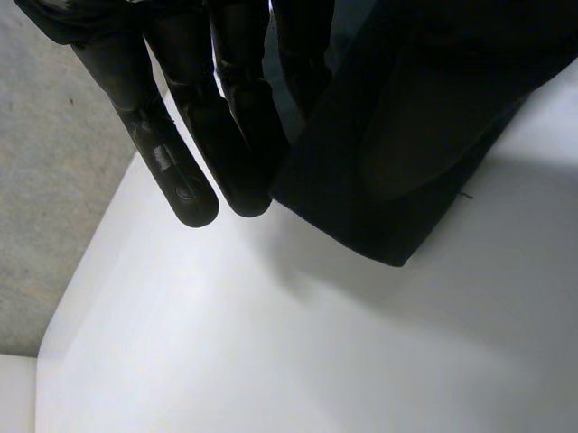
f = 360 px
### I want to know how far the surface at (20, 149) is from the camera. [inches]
17.8 in.

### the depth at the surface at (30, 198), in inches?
18.6 in.

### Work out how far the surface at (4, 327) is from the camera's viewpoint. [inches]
19.5 in.

